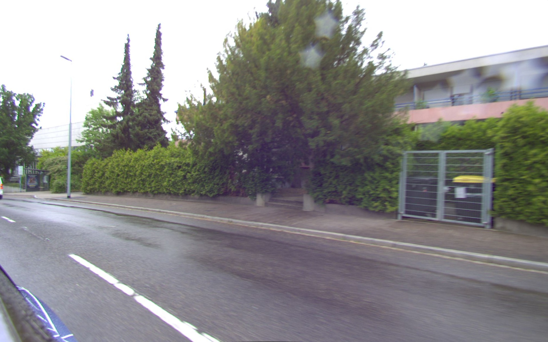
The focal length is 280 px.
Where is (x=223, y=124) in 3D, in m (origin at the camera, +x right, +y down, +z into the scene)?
(-1.58, -1.50, 9.71)

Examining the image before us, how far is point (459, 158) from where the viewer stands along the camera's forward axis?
926cm

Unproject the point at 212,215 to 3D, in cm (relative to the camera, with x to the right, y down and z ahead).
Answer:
(-214, 166, 1061)

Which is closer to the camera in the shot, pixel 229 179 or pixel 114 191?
pixel 229 179

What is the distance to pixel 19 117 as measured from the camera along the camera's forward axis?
145 feet

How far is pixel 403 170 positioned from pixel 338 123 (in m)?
2.47

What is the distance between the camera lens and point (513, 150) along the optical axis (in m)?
6.99

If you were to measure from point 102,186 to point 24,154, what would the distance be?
33.5m

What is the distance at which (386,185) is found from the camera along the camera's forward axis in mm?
9030

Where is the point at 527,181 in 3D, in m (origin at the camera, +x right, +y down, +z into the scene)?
(6.21, 0.28, 6.86)

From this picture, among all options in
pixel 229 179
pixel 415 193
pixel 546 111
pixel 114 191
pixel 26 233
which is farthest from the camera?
pixel 114 191

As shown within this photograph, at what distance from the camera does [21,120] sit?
4367 cm

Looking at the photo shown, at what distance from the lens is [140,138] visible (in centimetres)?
2419

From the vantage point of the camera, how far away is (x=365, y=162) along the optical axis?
371 inches

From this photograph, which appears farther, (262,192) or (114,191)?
(114,191)

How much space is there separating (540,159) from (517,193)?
914 millimetres

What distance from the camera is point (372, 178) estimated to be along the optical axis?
362 inches

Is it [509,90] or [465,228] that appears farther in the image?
[509,90]

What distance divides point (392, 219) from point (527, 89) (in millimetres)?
12877

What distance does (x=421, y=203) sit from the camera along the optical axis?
28.7 feet

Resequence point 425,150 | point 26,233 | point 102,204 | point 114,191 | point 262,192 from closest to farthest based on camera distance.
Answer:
point 26,233 → point 425,150 → point 262,192 → point 102,204 → point 114,191

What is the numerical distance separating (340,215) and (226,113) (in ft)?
17.2

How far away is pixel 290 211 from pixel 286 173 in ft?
9.62
